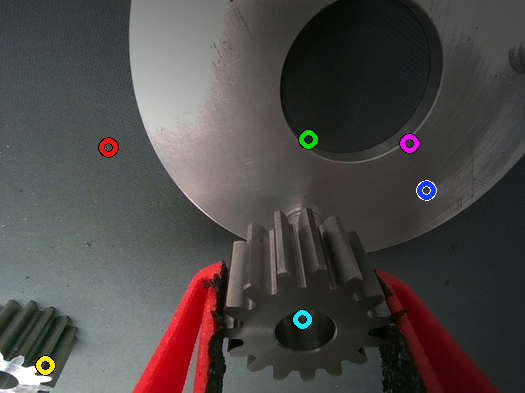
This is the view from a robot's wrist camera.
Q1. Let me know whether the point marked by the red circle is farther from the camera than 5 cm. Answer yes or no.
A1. Yes

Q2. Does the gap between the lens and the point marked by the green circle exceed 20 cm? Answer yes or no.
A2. No

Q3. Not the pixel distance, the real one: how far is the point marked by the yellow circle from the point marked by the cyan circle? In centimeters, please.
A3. About 12.5 cm

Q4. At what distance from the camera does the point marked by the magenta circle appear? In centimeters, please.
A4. About 10.6 cm

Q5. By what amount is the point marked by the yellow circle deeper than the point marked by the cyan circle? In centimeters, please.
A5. About 5.2 cm

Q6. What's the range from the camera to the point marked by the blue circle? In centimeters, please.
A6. About 11.6 cm

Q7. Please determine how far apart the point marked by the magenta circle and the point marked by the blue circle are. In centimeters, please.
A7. About 2.1 cm

